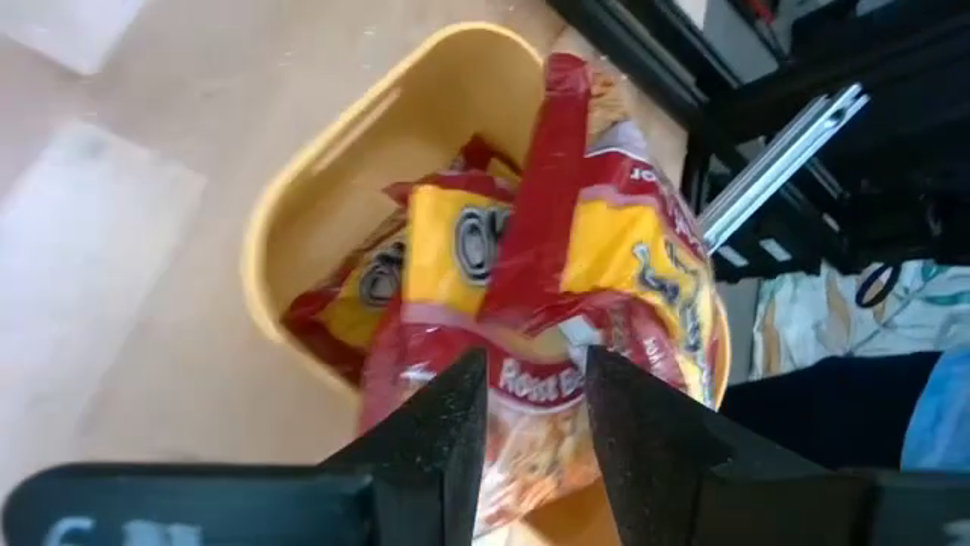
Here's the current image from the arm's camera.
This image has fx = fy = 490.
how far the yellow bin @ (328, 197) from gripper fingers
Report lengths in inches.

5.6

